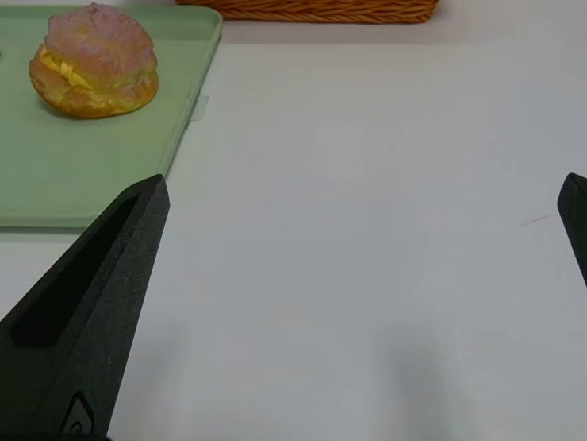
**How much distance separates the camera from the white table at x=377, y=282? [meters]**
Roughly 0.237 m.

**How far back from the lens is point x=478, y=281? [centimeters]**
About 23.5 cm from the camera.

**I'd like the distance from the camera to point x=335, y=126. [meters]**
Roughly 0.331 m.

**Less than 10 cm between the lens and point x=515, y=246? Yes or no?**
no

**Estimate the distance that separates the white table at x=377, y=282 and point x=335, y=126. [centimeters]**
Roughly 13.0 cm.

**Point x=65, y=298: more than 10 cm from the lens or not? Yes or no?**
no

